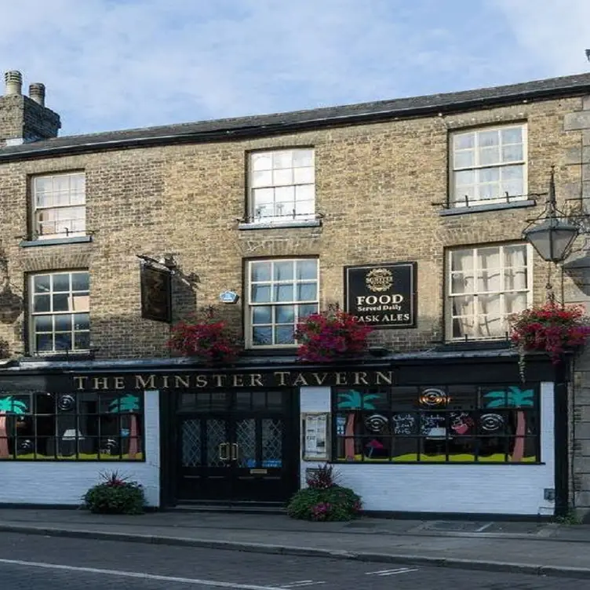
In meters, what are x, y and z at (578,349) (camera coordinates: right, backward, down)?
(4.72, -17.67, 0.91)

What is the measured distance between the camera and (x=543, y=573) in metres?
12.7

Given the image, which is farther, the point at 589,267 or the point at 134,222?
the point at 134,222

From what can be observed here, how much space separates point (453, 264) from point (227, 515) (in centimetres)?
623

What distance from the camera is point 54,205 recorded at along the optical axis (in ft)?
70.8

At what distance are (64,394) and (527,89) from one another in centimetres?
1059

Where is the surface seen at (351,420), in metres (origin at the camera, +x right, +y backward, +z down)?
(1.03, -19.31, 2.29)

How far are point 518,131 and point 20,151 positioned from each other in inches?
393

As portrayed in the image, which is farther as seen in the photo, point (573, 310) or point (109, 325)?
point (109, 325)

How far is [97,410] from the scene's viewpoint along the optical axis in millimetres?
20938

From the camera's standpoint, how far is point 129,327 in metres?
20.8

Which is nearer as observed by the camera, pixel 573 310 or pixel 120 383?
pixel 573 310

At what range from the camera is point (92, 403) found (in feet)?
68.7

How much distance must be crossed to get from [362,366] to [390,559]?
553cm

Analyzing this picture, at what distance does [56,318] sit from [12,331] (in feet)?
3.18

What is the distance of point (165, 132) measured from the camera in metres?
21.1

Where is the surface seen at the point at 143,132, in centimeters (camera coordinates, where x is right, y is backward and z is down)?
(-312, -2183, -335)

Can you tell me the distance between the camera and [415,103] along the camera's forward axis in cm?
1959

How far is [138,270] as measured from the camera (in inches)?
817

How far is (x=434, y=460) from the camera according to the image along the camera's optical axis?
18.7 metres

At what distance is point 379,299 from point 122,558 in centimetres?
712
